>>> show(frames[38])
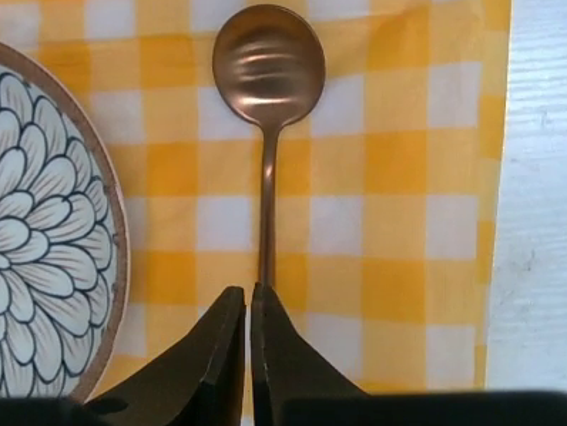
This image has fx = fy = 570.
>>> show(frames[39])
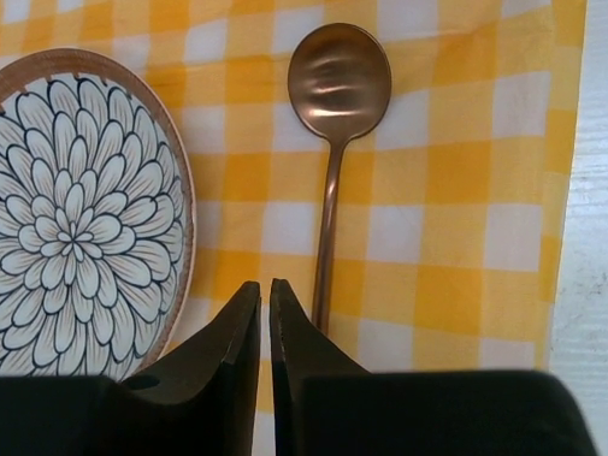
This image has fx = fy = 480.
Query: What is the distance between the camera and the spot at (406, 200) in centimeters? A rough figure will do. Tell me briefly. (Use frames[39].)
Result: 21cm or so.
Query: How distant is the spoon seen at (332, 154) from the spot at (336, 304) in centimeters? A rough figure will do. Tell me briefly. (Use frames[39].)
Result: Close to 7cm.
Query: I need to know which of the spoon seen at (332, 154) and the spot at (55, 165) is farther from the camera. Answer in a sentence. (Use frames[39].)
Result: The spot at (55, 165) is further.
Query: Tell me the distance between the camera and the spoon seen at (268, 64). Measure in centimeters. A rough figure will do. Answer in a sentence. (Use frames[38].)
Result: Its depth is about 23cm.
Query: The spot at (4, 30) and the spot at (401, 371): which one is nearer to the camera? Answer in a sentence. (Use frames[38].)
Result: Pretty sure it's the spot at (401, 371).
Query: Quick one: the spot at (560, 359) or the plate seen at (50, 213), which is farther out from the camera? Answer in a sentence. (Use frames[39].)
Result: I think the plate seen at (50, 213).
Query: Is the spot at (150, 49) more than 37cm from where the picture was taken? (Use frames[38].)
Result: no
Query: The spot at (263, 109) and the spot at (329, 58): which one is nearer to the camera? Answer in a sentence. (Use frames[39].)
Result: The spot at (329, 58) is in front.
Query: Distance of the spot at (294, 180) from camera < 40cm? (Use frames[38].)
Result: yes
